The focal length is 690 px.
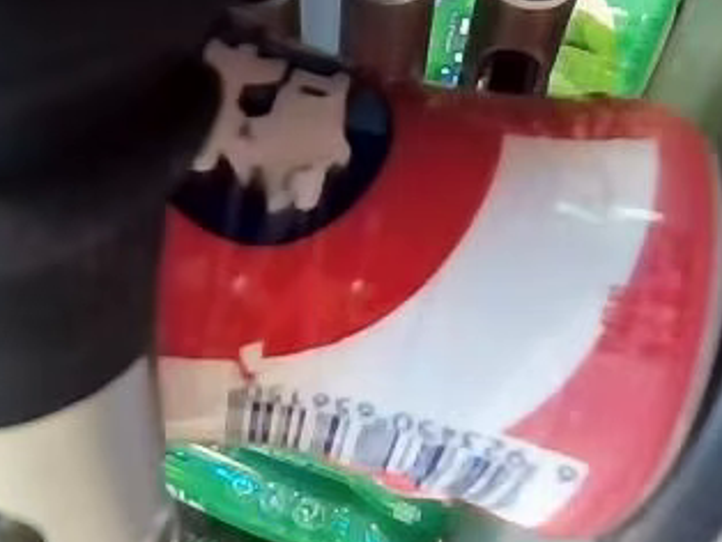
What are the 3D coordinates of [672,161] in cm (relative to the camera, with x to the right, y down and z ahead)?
(3.7, -1.3, 9.1)

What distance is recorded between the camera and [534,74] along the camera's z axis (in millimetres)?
139

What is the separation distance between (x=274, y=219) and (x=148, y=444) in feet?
0.102

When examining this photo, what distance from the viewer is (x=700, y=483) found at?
0.293 feet

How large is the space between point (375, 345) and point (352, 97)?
32 millimetres

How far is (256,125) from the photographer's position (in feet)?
0.287

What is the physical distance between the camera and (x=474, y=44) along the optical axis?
13.9 centimetres

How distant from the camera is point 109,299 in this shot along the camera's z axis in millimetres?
63

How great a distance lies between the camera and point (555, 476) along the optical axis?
9.3 cm

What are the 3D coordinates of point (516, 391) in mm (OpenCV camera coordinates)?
(19, 15, 90)

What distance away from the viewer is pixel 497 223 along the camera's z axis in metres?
0.089

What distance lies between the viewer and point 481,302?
8.9 cm

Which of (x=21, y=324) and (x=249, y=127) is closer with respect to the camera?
(x=21, y=324)

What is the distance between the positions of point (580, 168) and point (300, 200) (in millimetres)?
35

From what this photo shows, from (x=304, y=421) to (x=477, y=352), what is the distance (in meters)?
0.024

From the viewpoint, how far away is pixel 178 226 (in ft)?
0.280

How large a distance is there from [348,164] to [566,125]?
1.13 inches

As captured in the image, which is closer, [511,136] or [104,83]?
[104,83]

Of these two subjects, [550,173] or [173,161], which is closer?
[173,161]

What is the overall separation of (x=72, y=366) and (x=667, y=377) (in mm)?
68

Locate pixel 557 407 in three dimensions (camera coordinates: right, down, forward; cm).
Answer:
(2.3, 1.7, 9.0)
